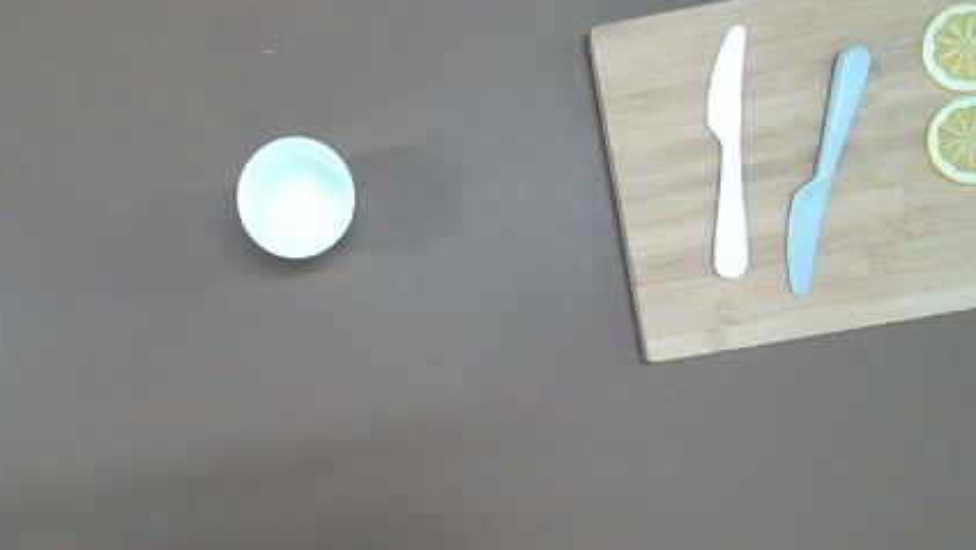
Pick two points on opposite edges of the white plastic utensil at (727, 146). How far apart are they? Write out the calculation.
Physical size ≈ 16.6 cm
Edges: (727, 35), (727, 277)
Size in the image = 277 - 35 = 242 px
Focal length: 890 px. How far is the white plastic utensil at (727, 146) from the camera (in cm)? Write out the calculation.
Distance from the camera = focal length × physical size / size in the image = 890 × 16.6 / 242 = 61.0 cm
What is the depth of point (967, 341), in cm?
61.6
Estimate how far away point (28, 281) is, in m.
0.665
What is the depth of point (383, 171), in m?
0.645
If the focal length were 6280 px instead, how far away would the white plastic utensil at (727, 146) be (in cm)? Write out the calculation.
Distance from the camera = focal length × physical size / size in the image = 6280 × 16.6 / 242 = 430.8 cm
